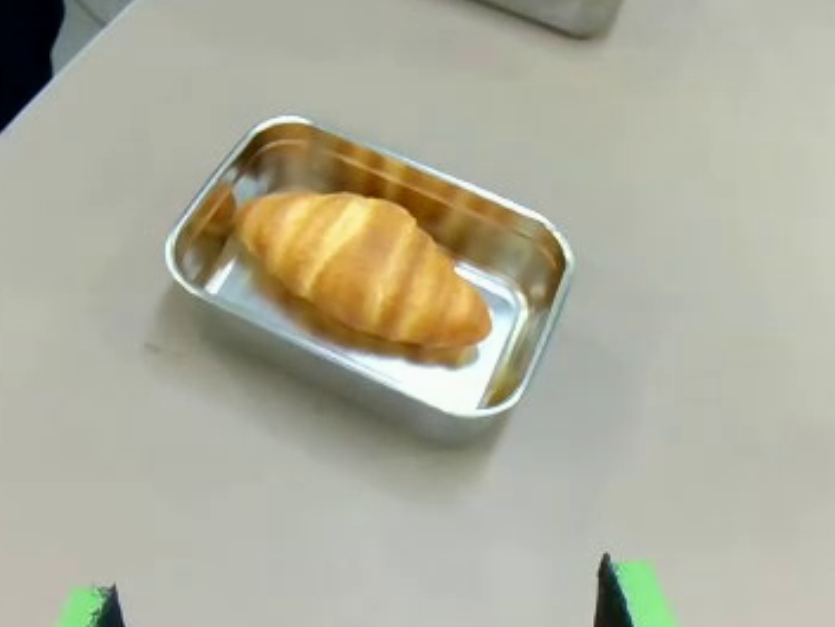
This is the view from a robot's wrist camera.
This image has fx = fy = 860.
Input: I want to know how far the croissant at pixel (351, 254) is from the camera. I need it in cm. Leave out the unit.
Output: 42.9
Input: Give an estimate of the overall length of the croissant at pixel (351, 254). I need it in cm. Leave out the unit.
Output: 14.3
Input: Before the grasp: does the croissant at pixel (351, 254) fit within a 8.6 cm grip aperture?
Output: Yes
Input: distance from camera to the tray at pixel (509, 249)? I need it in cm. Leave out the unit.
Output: 45.2
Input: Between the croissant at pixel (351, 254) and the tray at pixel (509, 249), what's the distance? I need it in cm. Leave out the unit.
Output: 8.8
